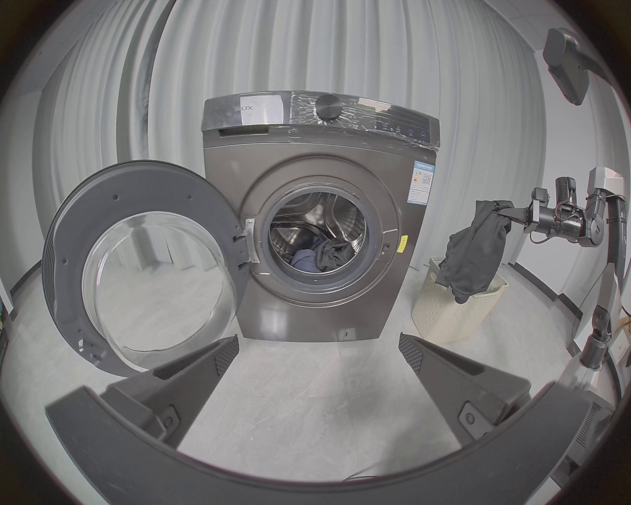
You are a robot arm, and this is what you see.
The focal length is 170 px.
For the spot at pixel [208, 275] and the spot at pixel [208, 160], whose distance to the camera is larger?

The farther one is the spot at pixel [208, 275].

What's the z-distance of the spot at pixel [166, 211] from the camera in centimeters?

23.8 centimetres.

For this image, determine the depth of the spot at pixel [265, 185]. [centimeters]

The camera is 39.9 centimetres from the spot at pixel [265, 185].

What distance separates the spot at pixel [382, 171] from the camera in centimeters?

The camera is 38.0 centimetres from the spot at pixel [382, 171].

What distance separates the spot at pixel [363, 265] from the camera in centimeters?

It's roughly 51.2 centimetres from the lens.

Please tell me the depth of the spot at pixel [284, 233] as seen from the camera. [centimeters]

Somewhere near 79.0 centimetres.

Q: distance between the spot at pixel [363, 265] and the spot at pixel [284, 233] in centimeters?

About 42.1 centimetres apart.

